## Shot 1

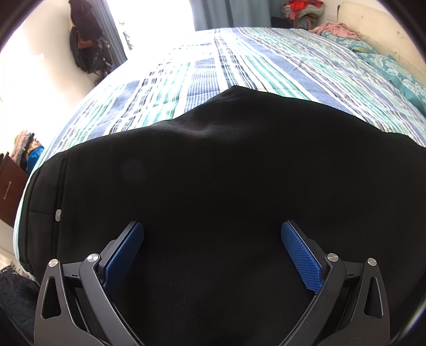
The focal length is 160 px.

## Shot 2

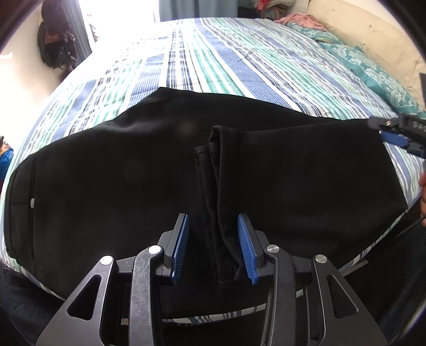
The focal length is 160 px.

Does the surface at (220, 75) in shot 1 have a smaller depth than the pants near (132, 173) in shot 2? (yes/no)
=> no
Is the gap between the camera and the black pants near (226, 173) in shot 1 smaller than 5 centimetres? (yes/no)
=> no
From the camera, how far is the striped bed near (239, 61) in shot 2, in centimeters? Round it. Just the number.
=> 34
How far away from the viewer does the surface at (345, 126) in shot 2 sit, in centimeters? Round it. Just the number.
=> 14
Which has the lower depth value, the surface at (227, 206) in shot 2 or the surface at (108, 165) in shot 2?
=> surface at (227, 206) in shot 2
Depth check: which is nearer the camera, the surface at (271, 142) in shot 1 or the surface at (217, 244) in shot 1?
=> surface at (217, 244) in shot 1
